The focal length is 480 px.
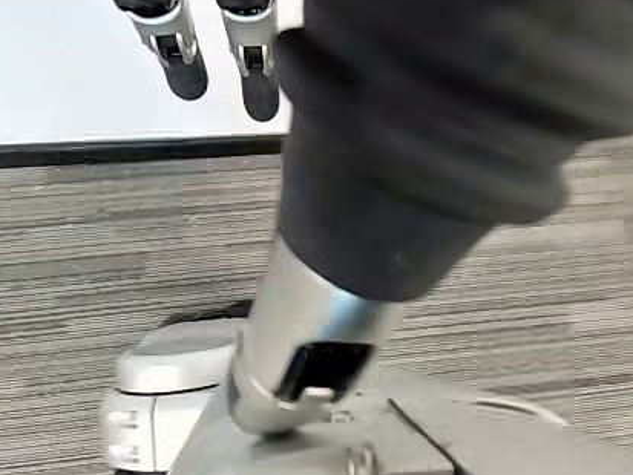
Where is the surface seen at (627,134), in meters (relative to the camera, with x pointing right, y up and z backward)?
(0.048, 0.016, -0.076)

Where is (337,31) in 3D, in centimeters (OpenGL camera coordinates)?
(0.3, 2.8, -6.4)

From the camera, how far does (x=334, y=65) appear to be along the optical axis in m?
0.066

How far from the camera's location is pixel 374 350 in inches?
3.63

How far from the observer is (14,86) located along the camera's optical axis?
0.472 m

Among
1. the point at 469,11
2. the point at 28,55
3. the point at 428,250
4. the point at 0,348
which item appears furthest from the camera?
the point at 0,348

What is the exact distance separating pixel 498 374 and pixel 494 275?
0.421 ft

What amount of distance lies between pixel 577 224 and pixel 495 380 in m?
0.244

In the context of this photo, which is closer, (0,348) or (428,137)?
(428,137)

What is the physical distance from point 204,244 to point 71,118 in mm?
210

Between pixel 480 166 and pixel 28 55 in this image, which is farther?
pixel 28 55

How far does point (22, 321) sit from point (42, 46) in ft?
0.999

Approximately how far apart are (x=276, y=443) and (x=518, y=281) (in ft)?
2.057

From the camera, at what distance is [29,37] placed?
418 mm

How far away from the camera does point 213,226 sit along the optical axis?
23.54 inches

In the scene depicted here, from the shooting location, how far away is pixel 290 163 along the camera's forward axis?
0.078m

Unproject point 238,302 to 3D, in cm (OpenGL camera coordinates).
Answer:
(-9.7, -8.0, -58.3)

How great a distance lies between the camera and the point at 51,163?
0.563 metres

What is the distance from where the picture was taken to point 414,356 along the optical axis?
62.2 cm

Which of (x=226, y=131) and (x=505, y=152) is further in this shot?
(x=226, y=131)

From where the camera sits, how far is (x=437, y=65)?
0.062m

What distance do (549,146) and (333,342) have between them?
0.155 ft

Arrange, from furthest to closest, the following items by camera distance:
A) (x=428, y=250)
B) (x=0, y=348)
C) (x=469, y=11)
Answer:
1. (x=0, y=348)
2. (x=428, y=250)
3. (x=469, y=11)
